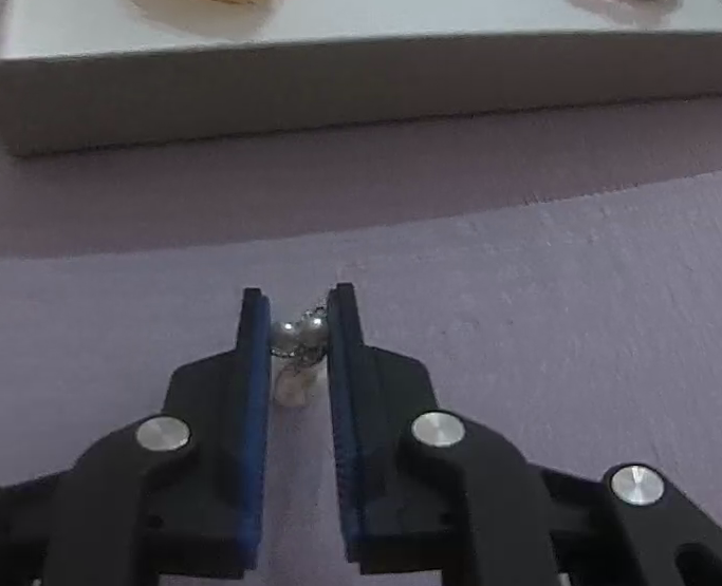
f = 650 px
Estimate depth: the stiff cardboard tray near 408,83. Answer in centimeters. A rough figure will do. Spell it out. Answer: Seventeen centimetres.
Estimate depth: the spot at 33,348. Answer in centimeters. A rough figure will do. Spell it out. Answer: Fourteen centimetres.
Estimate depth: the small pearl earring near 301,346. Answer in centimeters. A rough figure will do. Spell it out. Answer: Twelve centimetres.
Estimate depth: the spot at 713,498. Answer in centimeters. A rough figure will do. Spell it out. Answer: Fourteen centimetres.
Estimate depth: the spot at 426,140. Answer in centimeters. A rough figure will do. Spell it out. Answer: Nineteen centimetres.
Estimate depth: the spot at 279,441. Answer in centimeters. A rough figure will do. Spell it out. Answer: Fourteen centimetres.
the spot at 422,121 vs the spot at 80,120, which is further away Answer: The spot at 422,121.
